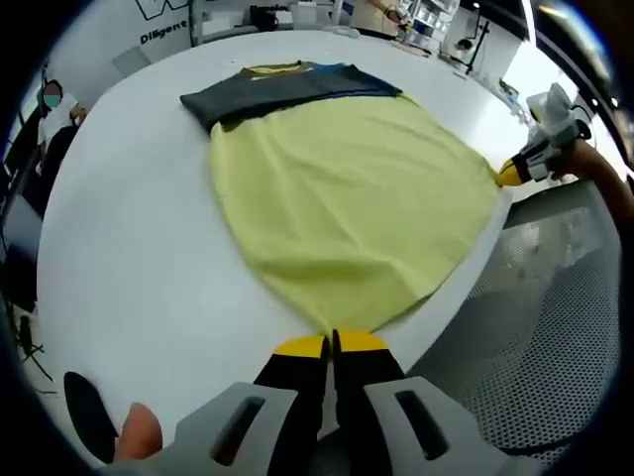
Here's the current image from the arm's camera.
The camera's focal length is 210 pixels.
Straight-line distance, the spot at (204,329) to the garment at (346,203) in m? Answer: ~0.138 m
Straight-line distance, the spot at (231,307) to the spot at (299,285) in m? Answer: ~0.047 m
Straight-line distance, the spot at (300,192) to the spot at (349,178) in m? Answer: ~0.046 m
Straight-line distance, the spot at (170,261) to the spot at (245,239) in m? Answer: ~0.060 m
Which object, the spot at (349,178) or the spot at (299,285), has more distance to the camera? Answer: the spot at (349,178)
